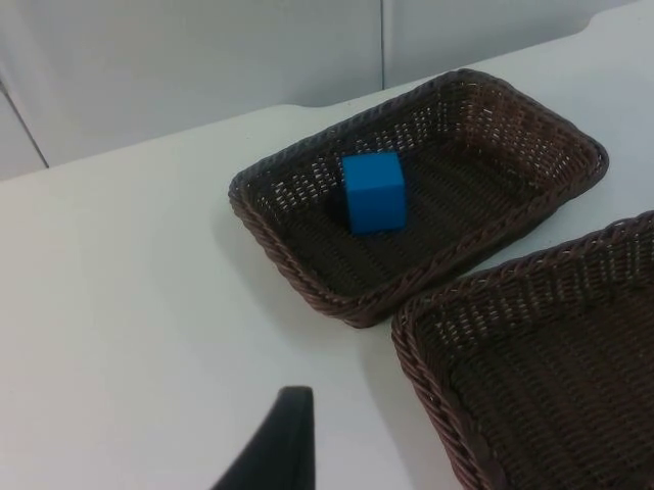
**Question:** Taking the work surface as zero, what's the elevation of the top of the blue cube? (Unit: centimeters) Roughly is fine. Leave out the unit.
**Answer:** 7

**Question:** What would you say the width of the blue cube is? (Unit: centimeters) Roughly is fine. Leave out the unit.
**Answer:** 5

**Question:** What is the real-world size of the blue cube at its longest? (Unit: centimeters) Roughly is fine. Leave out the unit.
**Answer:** 7

